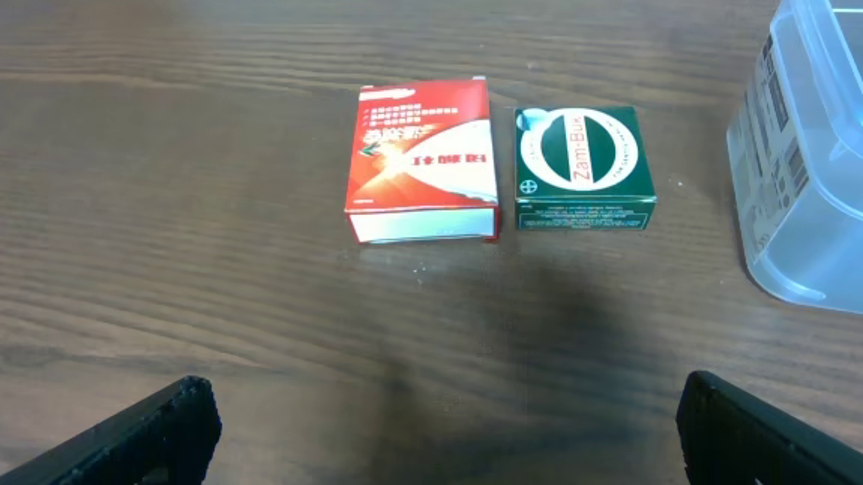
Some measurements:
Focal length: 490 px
(1) What is the depth gap between the gripper fingertips and the red box at (x=423, y=195), along the approach direction only? No need to be exact. Write numbers in words.
Solution: fourteen centimetres
(2) Give the distance from the end effector fingertips to the green box at (x=584, y=179). No need to be exact. Write numbers in words.
Solution: sixteen centimetres
